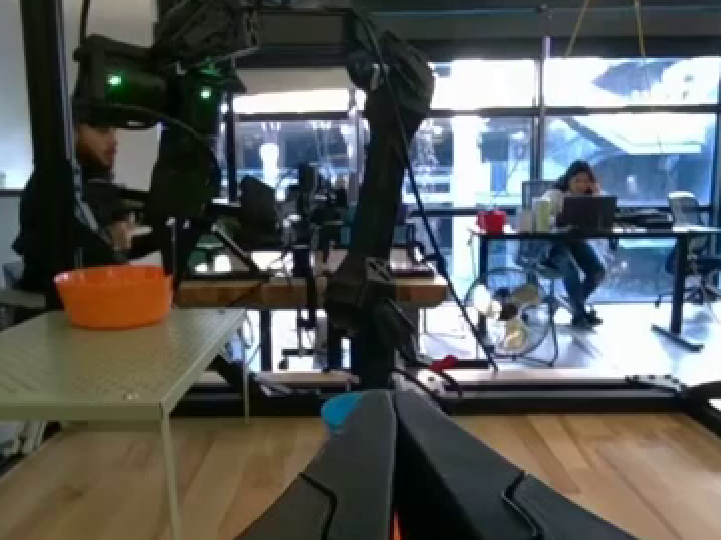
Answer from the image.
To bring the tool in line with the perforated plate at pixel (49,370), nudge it left.
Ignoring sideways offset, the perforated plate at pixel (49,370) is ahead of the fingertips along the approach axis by 342 millimeters.
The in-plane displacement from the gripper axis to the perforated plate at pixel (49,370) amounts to 228 millimeters left and 151 millimeters down.
